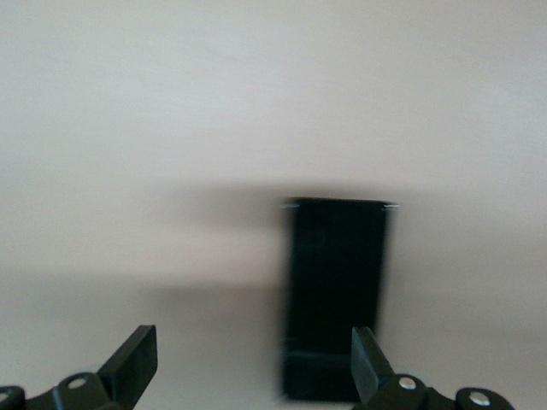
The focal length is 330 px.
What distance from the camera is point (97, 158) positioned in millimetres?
225

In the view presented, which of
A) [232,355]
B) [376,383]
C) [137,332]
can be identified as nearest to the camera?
[376,383]

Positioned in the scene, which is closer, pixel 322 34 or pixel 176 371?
pixel 322 34

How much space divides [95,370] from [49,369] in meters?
0.04

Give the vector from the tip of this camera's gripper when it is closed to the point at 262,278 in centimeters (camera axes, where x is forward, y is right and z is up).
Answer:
(8.1, 0.0, 1.1)

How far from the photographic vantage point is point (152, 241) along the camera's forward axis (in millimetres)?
238

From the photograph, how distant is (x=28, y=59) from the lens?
211 millimetres

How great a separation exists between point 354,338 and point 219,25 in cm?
19.8

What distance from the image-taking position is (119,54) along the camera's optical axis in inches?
8.32

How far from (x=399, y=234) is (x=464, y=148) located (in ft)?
0.24

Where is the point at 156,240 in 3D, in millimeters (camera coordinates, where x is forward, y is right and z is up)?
(238, -86, -23)

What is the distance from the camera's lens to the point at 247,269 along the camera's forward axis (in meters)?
0.24

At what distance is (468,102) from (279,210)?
0.15 m

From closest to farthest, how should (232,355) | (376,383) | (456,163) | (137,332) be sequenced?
(376,383) < (137,332) < (456,163) < (232,355)

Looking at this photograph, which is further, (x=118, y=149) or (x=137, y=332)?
(x=118, y=149)

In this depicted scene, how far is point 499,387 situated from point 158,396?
27.9 cm

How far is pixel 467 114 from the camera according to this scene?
0.22m

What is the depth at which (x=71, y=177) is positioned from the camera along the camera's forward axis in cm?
22.7

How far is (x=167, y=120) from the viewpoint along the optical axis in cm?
22.1

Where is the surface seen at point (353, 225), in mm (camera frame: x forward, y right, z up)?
(219, 51, -11)

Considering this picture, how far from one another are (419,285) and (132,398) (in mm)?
206

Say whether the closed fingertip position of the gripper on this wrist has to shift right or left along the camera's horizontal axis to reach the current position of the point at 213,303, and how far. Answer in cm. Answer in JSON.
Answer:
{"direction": "left", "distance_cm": 3.7}

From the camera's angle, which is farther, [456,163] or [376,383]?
[456,163]

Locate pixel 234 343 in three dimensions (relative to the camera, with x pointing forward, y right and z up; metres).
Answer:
(0.256, -0.032, -0.105)

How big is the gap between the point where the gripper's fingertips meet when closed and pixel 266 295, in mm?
84

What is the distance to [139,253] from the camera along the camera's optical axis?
240 millimetres

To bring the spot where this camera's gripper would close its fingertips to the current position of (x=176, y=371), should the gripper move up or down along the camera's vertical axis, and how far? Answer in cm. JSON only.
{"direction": "down", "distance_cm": 6.7}
